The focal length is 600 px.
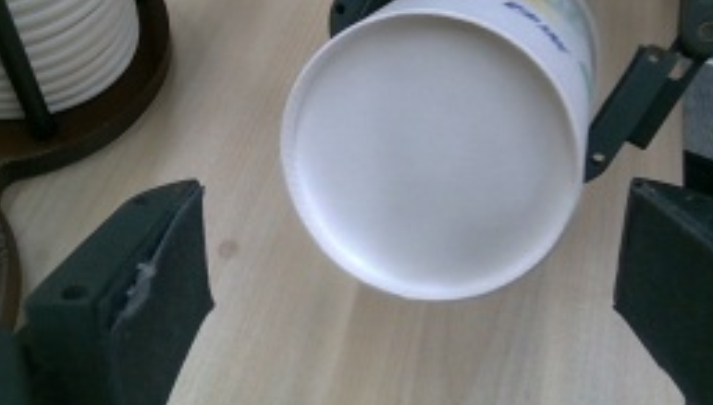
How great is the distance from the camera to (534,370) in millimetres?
188

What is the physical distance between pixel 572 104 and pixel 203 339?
124mm

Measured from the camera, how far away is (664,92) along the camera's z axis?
138mm

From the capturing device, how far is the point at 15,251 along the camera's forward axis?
0.172 metres

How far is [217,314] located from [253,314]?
10 millimetres

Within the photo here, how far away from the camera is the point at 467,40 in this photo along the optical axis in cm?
9.7

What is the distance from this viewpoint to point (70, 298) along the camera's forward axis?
0.218 feet

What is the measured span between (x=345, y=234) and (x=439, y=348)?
0.084m

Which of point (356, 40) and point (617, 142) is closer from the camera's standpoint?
point (356, 40)

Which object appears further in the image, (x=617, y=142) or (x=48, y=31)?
(x=48, y=31)

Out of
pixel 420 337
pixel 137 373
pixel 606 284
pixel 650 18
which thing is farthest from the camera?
pixel 650 18

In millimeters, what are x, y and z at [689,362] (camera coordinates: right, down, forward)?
(44, 21, 81)

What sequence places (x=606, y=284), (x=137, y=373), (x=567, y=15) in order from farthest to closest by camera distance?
(x=606, y=284)
(x=567, y=15)
(x=137, y=373)

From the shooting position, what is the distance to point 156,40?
207 mm

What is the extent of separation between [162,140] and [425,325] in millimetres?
106

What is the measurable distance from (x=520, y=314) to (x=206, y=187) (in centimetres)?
11.0

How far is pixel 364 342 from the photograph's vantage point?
0.599 ft

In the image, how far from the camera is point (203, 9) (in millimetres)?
234

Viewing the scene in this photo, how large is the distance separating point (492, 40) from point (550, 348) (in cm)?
12.7

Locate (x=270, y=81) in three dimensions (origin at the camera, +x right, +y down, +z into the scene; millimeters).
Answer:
(-32, -45, 223)

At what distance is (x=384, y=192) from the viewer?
4.38 inches

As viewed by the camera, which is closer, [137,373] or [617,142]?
[137,373]

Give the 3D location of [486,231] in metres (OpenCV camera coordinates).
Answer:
(0.023, 0.005, 0.108)
